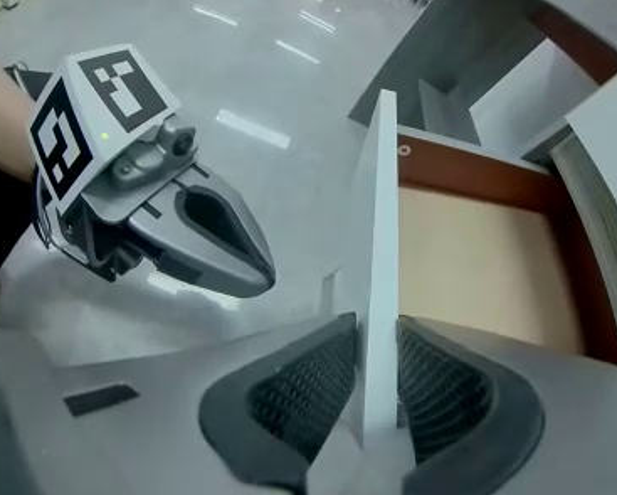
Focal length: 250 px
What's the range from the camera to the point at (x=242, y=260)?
~184 millimeters
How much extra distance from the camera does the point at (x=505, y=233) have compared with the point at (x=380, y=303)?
~63 millimeters
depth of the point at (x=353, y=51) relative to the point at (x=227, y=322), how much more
~572 millimeters
